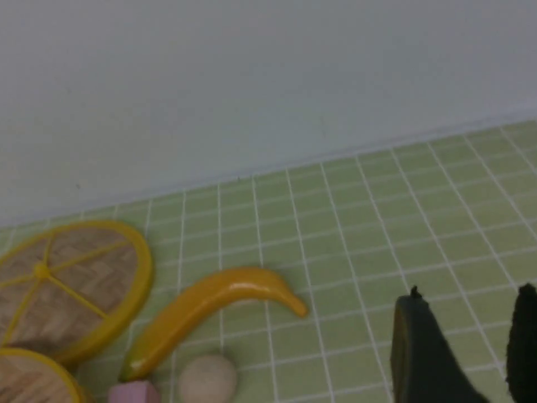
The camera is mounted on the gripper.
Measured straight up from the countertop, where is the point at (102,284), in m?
About 0.020 meters.
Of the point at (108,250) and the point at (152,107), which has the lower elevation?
The point at (108,250).
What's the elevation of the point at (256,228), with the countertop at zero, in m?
About 0.000 meters.
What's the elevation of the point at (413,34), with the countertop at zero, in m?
About 0.142 meters.
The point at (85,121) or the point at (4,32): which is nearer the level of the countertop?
The point at (85,121).
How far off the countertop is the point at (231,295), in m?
About 0.016 meters.
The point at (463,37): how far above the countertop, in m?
About 0.124 meters.
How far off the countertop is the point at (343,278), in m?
About 0.000 meters.
